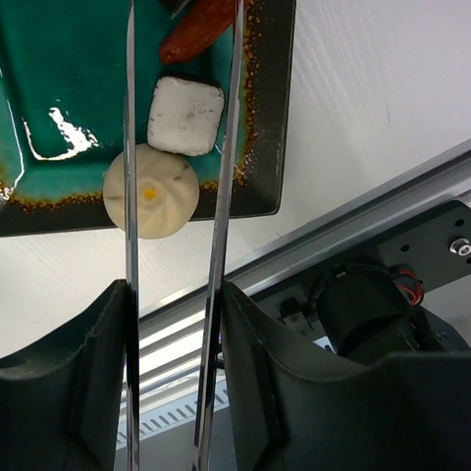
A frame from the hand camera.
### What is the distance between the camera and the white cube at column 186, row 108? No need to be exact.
~21 centimetres

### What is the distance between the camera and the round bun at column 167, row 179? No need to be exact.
~22 centimetres

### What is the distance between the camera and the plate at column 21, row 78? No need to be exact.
~22 centimetres

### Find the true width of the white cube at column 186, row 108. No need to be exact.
~4 centimetres

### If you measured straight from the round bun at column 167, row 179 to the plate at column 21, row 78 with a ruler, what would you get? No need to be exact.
~11 centimetres

